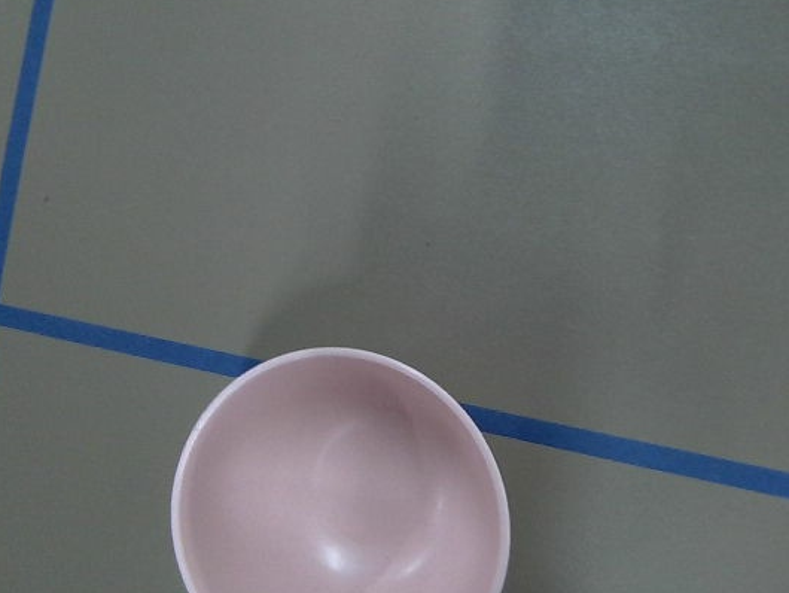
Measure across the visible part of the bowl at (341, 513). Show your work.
Actual size ≈ 12.1 cm
Edge pixels: (171, 514), (508, 514)
Size in pixels = 508 - 171 = 337 px
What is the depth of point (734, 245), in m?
0.276
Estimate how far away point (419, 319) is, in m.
0.295
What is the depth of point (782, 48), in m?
0.273
